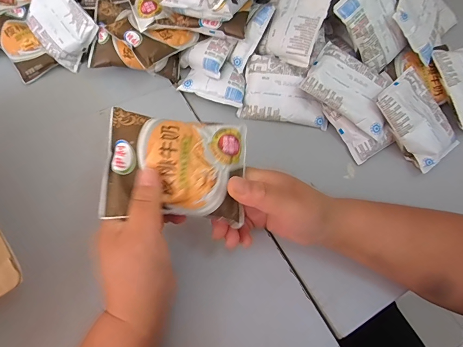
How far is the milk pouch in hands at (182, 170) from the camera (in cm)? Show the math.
Edge pixels: (105, 169), (245, 168)
Real span: about 12.5 cm
Apparent span = sqrt((245 - 105)^2 + (169 - 168)^2) = 140 px
Focal length: about 310 px
Distance from the camera = focal length * real span / apparent span = 310 * 12.5 / 140 = 27.7 cm
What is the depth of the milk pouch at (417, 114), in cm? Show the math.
Edge pixels: (390, 83), (441, 160)
Real span: about 12.5 cm
Apparent span = sqrt((441 - 390)^2 + (160 - 83)^2) = 92 px
Distance from the camera = focal length * real span / apparent span = 310 * 12.5 / 92 = 42.1 cm
